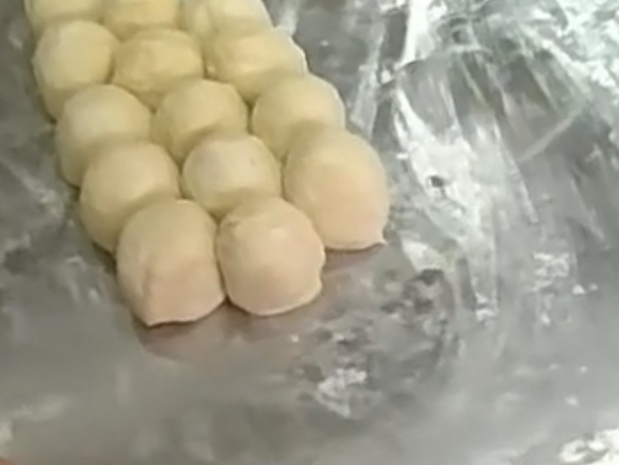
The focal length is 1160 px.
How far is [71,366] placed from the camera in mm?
575

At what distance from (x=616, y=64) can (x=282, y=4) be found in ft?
0.701

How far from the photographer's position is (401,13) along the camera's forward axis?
2.391ft

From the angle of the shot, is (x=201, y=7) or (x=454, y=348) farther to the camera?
(x=201, y=7)

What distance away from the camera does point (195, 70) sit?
2.088 feet

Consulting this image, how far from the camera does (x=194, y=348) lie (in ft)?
1.893

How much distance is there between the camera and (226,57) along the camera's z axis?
626mm

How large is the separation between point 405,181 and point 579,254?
4.00 inches

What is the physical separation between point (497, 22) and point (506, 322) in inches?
8.94

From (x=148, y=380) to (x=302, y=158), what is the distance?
5.18 inches

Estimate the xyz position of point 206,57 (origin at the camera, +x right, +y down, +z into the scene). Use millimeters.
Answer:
(-56, -96, 637)

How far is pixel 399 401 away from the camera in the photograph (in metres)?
0.550

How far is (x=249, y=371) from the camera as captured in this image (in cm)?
56.3

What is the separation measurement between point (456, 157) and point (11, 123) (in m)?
0.262

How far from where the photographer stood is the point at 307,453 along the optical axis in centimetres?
53.6

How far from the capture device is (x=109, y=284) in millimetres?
598

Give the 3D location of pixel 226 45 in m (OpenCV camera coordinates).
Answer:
(-0.045, -0.103, 0.634)

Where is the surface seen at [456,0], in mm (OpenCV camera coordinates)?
(94, -148, 734)

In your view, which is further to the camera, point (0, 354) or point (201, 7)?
point (201, 7)

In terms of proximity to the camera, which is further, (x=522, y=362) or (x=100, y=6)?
(x=100, y=6)

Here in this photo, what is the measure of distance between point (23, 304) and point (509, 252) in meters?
0.250
